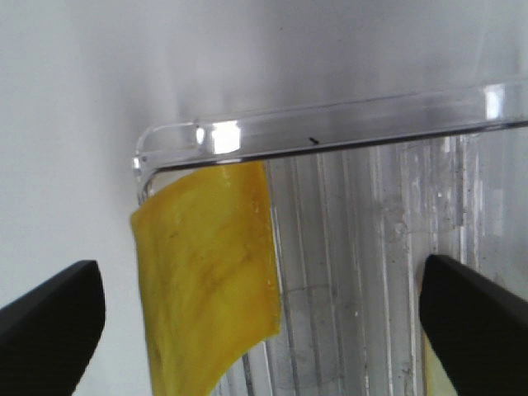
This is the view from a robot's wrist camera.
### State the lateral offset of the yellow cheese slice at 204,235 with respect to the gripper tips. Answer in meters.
0.022 meters to the left

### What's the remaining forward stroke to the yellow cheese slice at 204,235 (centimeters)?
approx. 3.7 centimeters

